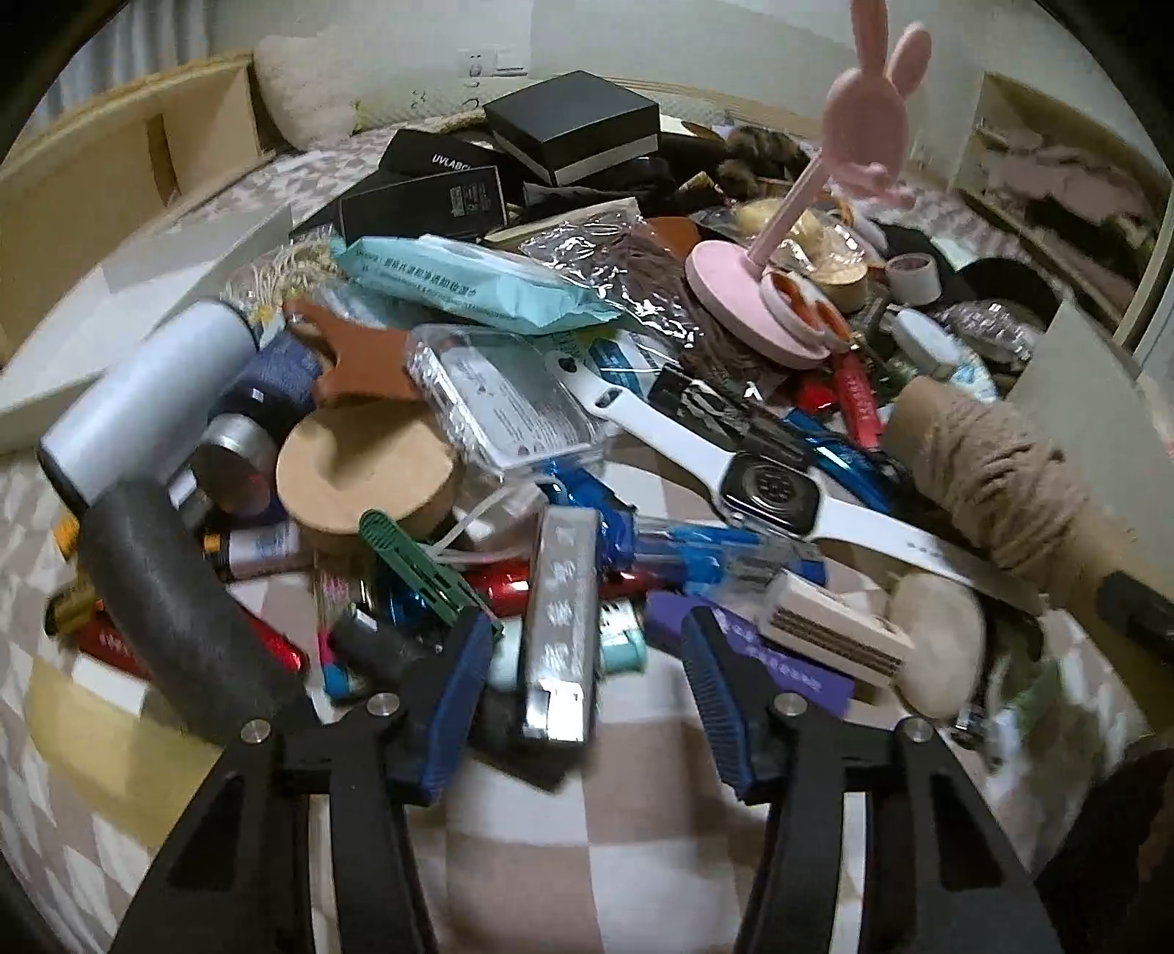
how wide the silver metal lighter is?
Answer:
~0.020 m.
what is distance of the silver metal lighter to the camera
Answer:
~0.118 m.
